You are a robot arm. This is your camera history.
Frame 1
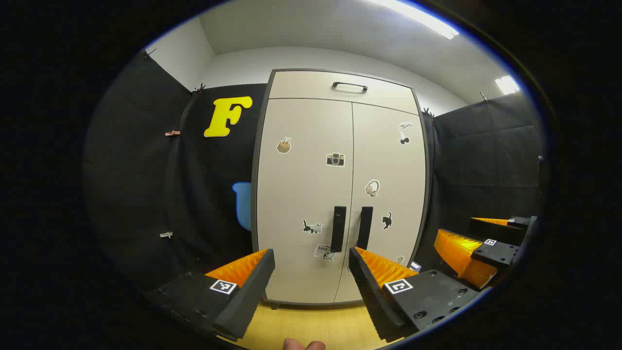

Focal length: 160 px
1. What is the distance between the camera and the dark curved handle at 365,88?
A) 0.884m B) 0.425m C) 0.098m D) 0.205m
B)
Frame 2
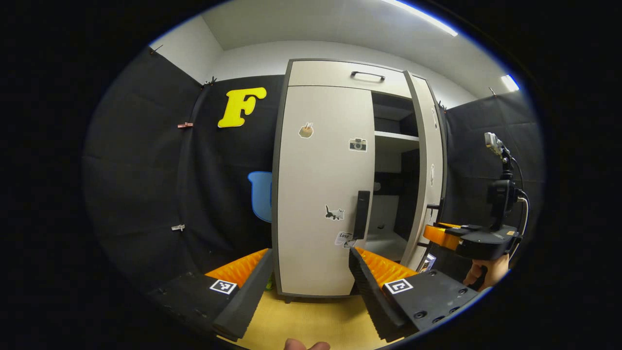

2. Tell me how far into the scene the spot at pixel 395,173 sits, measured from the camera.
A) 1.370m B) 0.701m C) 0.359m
B)
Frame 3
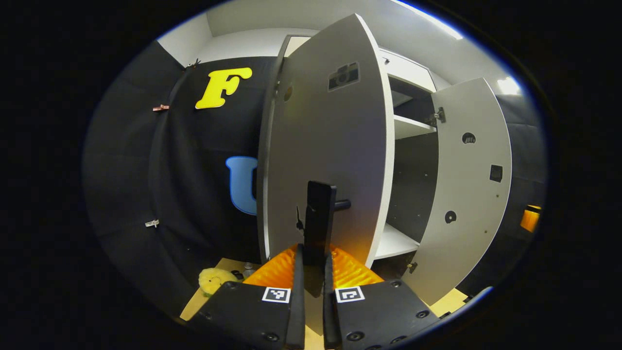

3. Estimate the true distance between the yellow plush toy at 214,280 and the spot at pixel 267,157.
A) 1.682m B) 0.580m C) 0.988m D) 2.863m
B)
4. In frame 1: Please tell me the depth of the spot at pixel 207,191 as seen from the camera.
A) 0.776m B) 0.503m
A)
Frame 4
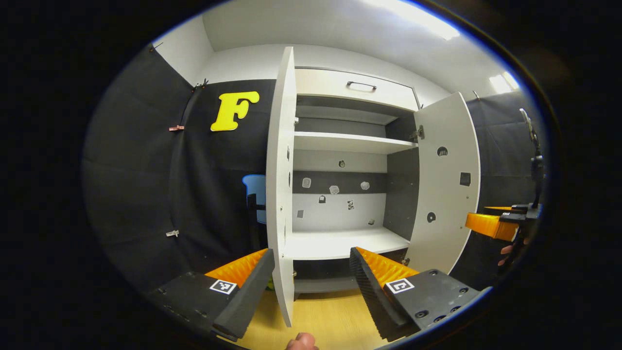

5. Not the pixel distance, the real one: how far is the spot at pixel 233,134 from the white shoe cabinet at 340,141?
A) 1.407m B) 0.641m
B)
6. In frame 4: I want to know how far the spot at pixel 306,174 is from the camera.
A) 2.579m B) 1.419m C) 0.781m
C)
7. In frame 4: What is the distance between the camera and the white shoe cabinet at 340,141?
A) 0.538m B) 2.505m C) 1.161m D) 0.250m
A)
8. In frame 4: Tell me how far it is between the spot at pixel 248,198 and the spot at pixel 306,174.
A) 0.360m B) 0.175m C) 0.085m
A)
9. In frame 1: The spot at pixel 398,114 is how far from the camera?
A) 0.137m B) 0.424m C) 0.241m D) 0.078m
B)
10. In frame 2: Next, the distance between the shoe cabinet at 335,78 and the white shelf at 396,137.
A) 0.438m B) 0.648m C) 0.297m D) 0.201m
C)
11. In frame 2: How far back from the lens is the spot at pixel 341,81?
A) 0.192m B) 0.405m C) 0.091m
B)
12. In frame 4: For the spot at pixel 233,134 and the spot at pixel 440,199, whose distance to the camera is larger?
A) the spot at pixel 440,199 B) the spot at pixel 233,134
B)
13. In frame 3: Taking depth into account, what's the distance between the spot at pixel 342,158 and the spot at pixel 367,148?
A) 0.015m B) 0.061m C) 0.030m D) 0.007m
C)
